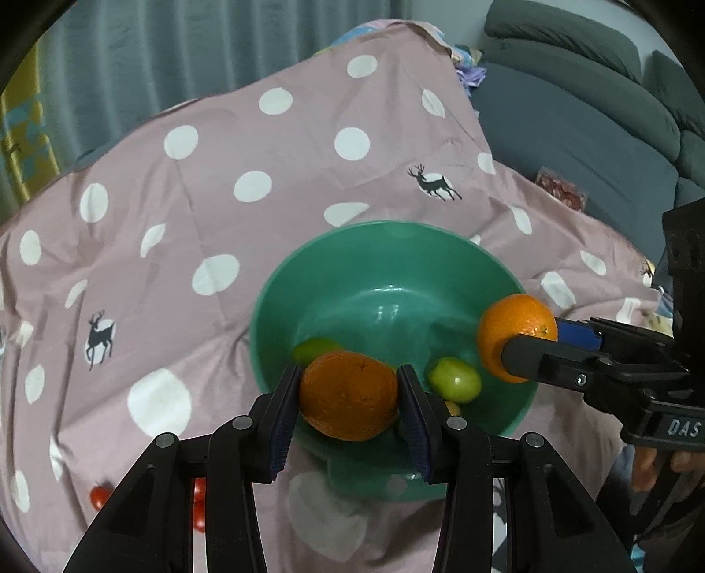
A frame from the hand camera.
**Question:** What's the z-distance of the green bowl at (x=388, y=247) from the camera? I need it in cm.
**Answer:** ~25.0 centimeters

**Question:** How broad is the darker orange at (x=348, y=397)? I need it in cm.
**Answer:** ~4.0 centimeters

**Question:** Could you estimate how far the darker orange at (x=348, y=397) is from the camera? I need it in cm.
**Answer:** ~9.5 centimeters

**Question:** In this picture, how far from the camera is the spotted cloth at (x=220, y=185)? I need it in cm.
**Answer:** ~41.0 centimeters

